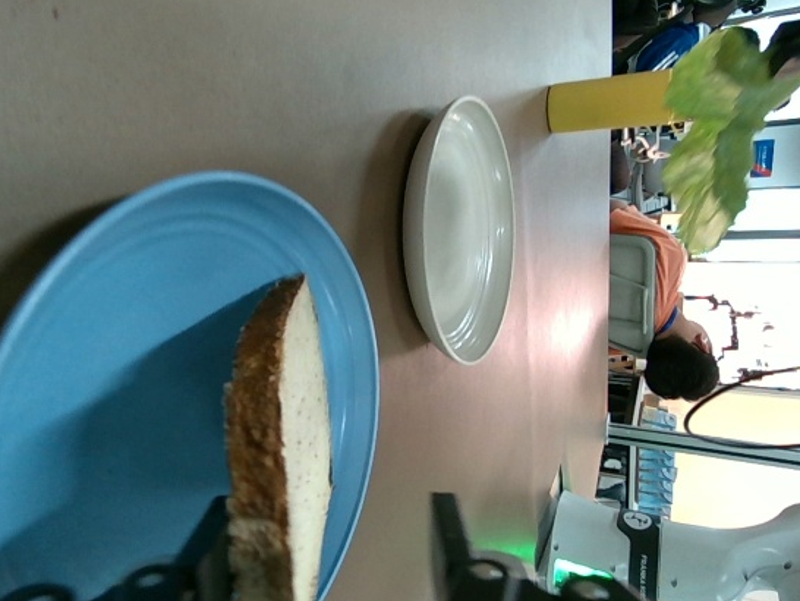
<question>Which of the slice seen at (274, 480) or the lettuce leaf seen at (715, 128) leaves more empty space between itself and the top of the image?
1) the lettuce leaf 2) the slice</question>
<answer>2</answer>
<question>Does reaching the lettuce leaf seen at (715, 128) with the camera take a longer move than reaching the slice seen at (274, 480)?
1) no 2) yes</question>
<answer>2</answer>
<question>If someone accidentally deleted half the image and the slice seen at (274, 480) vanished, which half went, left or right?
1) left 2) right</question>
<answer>1</answer>
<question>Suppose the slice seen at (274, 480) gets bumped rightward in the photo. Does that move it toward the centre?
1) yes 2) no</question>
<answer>1</answer>
